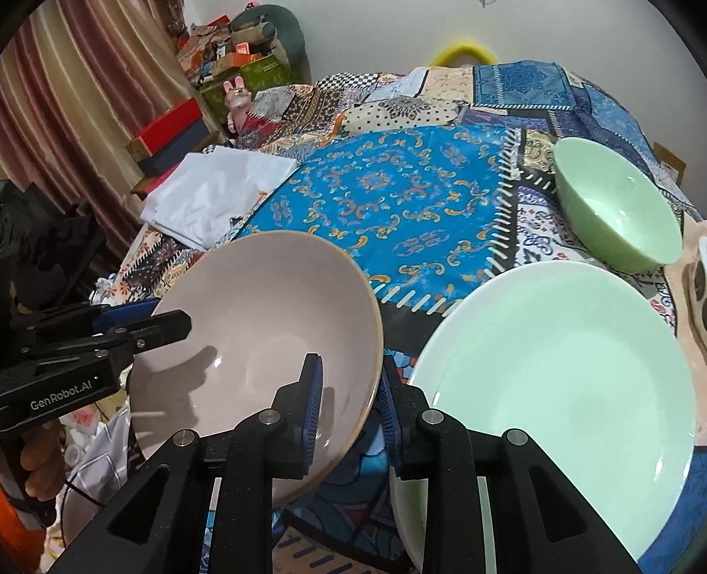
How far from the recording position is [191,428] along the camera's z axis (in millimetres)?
123

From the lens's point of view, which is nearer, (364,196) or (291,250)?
(291,250)

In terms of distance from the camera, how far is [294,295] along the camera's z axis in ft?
0.51

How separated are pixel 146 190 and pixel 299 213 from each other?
751 mm

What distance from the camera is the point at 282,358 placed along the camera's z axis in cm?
14.9

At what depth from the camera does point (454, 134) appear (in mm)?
272

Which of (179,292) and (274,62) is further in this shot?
(274,62)

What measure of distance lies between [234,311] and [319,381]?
9.1 cm

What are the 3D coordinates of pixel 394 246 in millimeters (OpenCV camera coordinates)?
(31, -30, 209)

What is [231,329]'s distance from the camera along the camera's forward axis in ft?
0.53

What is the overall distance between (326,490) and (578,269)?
187 mm

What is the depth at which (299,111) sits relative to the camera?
812 mm

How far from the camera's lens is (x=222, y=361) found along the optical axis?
0.15 m

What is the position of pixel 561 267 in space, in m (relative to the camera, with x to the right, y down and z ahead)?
(0.121, -0.012, 0.130)

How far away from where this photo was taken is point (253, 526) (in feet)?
0.12

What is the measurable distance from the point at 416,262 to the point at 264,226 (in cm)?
14.0

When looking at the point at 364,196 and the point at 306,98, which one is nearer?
the point at 364,196
